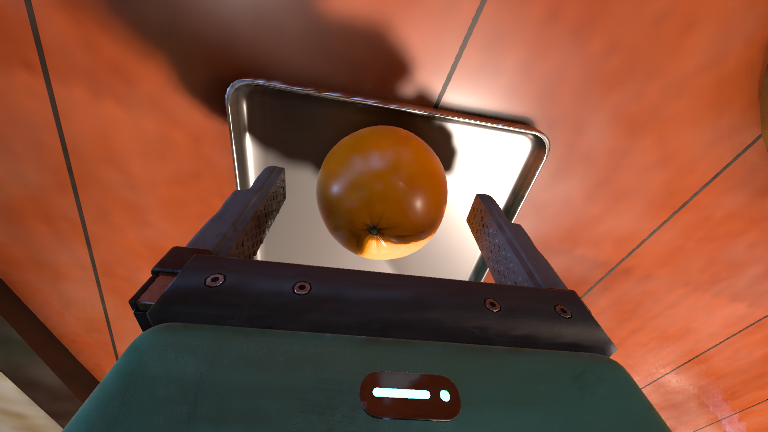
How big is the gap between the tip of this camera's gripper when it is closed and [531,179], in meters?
0.11

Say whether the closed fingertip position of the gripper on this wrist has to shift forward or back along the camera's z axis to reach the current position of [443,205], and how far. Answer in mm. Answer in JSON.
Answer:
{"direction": "back", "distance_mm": 18}

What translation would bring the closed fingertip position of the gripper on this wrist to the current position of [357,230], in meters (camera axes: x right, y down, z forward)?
(-0.012, 0.019, -0.027)

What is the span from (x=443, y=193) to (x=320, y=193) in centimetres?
6.3

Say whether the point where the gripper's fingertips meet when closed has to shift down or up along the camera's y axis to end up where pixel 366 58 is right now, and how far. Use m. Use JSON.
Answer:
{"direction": "up", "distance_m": 0.079}

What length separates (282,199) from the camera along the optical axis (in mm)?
156

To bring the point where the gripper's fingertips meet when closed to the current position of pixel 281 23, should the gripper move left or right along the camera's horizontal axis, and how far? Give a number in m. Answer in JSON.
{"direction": "left", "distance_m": 0.054}

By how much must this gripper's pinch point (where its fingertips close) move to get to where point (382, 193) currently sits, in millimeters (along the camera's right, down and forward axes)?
(1, 2, -37)

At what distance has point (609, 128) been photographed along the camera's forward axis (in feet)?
0.62

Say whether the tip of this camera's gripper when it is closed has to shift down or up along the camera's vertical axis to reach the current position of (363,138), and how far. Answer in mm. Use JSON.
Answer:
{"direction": "up", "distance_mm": 26}

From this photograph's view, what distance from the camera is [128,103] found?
172mm

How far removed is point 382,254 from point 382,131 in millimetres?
62

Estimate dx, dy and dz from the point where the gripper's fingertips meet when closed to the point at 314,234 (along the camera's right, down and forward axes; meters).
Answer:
(-0.055, 0.027, 0.062)

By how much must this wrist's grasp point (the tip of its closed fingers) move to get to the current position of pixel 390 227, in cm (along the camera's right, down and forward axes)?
(0.5, 1.8, -2.9)

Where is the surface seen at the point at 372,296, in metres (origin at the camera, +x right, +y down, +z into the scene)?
(-0.003, 0.021, 0.072)

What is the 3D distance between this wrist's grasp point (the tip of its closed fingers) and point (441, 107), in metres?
0.07

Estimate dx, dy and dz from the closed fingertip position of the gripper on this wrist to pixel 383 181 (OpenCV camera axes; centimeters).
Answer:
(0.1, -0.4, -3.8)

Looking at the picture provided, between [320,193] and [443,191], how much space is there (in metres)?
0.06

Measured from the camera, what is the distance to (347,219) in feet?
0.45

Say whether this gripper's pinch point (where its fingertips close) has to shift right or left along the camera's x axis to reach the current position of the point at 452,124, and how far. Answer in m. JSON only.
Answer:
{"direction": "right", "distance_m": 0.046}
